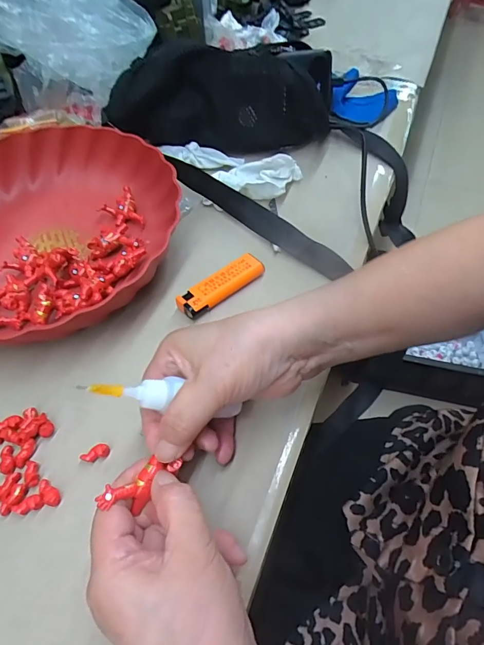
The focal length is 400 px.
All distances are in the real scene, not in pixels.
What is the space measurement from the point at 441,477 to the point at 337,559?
0.23 m

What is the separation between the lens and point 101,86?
16.46 inches

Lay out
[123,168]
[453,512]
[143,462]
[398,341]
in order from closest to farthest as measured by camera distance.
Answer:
[453,512], [143,462], [398,341], [123,168]

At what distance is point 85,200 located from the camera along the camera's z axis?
421 mm

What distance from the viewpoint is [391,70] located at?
64.5 centimetres

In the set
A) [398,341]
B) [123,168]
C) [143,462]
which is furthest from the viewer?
[123,168]

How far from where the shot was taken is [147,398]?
227 mm

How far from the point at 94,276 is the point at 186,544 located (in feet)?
0.75

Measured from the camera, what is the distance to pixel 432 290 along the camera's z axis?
25.5 cm

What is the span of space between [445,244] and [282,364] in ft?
0.46

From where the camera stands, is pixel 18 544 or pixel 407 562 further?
pixel 18 544

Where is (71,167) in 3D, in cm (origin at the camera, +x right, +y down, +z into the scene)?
(-17.9, -16.3, 41.9)

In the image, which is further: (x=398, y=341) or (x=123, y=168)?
(x=123, y=168)

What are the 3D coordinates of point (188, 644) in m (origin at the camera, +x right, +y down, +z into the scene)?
(-0.022, 0.130, 0.162)

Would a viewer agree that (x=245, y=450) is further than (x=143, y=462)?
Yes

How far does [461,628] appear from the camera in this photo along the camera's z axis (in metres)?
0.17

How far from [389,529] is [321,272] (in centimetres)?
20.7

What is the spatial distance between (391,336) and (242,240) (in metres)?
0.18

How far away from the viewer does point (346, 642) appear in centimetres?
30.9

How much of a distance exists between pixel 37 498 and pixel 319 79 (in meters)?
0.51

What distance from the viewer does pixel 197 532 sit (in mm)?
191

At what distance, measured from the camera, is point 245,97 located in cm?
42.3

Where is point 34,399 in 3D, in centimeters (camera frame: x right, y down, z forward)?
(-15.2, 5.6, 29.1)
